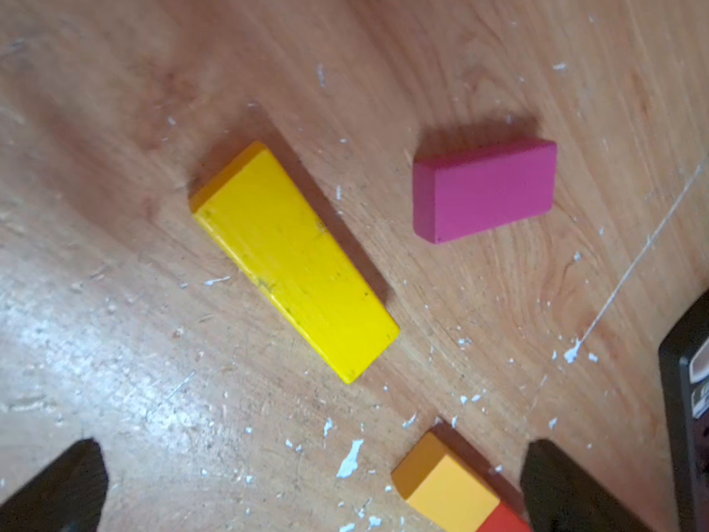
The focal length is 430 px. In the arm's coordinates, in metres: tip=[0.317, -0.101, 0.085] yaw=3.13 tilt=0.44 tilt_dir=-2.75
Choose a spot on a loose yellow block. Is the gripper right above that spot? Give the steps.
Loose yellow block: at (295, 262)
Where the gripper would land: (234, 312)
Offset right in the image ≈ 0.019 m
Offset up in the image ≈ 0.020 m
Image right, in the arm's axes = (cos(yaw), sin(yaw)) = (cos(3.13), sin(3.13)) = (-1.000, 0.012)
Image up, in the arm's axes = (-sin(yaw), cos(yaw)) = (-0.012, -1.000)
Move = offset right · image right + offset up · image up = 0.019 · (-1.000, 0.012) + 0.020 · (-0.012, -1.000) = (-0.019, -0.020) m
New position = tip + move = (0.317, -0.101) + (-0.019, -0.020) = (0.298, -0.121) m
Distance to move = √((-0.019)² + (-0.020)²) = 0.028 m
Lined up (within 0.02 m)? 0.028 ≥ 0.02, so no
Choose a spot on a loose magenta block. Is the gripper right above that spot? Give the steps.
Loose magenta block: at (482, 188)
Where the gripper would land: (234, 312)
Offset right in the image ≈ 0.095 m
Offset up in the image ≈ 0.037 m
Image right, in the arm's axes = (cos(yaw), sin(yaw)) = (cos(3.13), sin(3.13)) = (-1.000, 0.012)
Image up, in the arm's axes = (-sin(yaw), cos(yaw)) = (-0.012, -1.000)
Move = offset right · image right + offset up · image up = 0.095 · (-1.000, 0.012) + 0.037 · (-0.012, -1.000) = (-0.095, -0.036) m
New position = tip + move = (0.317, -0.101) + (-0.095, -0.036) = (0.222, -0.137) m
Distance to move = √((-0.095)² + (-0.036)²) = 0.102 m
Lined up (within 0.02 m)? 0.102 ≥ 0.02, so no
